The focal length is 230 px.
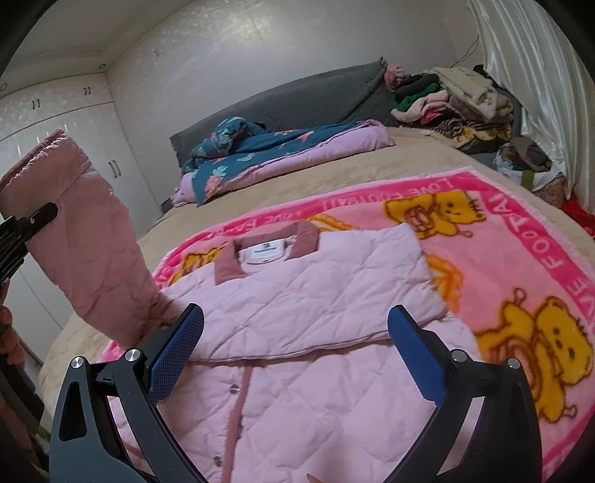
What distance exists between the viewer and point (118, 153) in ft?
6.535

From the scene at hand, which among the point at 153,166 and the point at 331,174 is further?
the point at 153,166

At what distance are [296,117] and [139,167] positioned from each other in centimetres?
209.8

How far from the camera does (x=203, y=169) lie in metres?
1.396

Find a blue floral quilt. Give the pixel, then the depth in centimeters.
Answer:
[268,152], 127.7 centimeters

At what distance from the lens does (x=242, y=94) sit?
182.8 cm

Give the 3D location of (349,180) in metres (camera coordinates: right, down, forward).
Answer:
(0.198, -0.235, 0.815)

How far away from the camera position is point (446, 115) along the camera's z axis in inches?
42.99

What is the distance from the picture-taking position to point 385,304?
9.65 inches

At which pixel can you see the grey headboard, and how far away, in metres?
(298, 100), 1.685 metres

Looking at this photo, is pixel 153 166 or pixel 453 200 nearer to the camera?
pixel 453 200

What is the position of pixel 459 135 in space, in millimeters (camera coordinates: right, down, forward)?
(1067, -708, 1084)

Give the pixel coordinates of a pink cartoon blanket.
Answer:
(521, 260)

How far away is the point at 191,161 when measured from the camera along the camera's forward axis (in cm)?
156.7

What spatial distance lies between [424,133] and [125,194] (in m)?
2.958

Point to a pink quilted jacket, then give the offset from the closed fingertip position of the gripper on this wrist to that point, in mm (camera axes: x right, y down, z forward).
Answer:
(305, 320), offset (10, 54, 132)

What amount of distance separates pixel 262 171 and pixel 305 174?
0.275m

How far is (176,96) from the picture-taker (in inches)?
72.23

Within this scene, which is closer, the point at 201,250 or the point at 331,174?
the point at 201,250

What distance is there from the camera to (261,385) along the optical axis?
0.227 meters

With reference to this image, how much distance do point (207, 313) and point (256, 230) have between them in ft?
1.125
